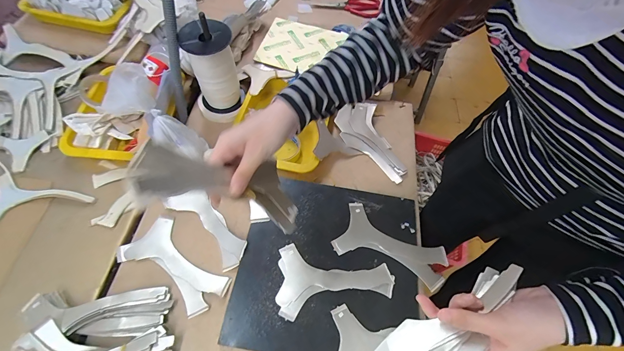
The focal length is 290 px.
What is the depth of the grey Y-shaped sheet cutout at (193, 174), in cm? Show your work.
Edge pixels: (129, 164), (297, 209)
Real size ≈ 19.5 cm
Size in the image = √((297 - 129)² + (209 - 164)²) = 174 px
Depth = focal length × real size / size in the image = 290 × 19.5 / 174 = 32.5 cm
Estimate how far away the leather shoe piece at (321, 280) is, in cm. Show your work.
Edge pixels: (279, 267), (394, 276)
Real size ≈ 19.4 cm
Size in the image = √((394 - 279)² + (276 - 267)²) = 115 px
Depth = focal length × real size / size in the image = 290 × 19.4 / 115 = 48.9 cm
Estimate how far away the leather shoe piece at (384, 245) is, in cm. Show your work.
Edge pixels: (343, 233), (444, 280)
Real size ≈ 20.0 cm
Size in the image = √((444 - 343)² + (280 - 233)²) = 111 px
Depth = focal length × real size / size in the image = 290 × 20.0 / 111 = 52.3 cm
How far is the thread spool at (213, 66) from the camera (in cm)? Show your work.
Edge pixels: (208, 19), (223, 112)
Real size ≈ 19.9 cm
Size in the image = √((223 - 208)² + (112 - 19)²) = 94 px
Depth = focal length × real size / size in the image = 290 × 19.9 / 94 = 61.4 cm
